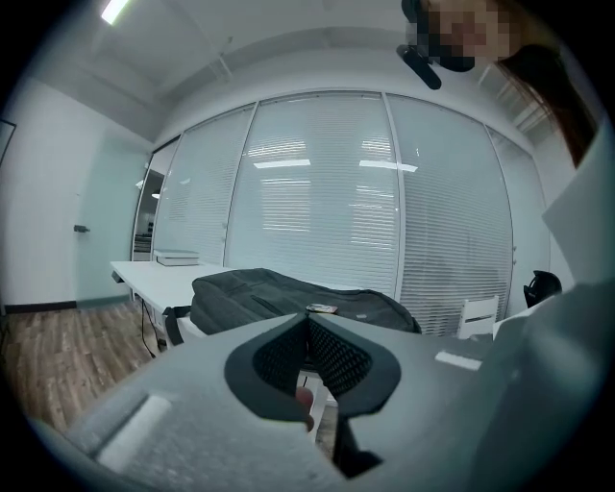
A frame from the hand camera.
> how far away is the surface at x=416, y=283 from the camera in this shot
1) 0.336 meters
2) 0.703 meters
2
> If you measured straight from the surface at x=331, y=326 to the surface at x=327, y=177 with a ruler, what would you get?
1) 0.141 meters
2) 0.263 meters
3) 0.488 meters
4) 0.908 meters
4
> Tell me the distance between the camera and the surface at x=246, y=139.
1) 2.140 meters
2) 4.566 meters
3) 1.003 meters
3
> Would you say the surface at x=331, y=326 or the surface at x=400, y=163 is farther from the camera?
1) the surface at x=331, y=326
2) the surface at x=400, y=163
2
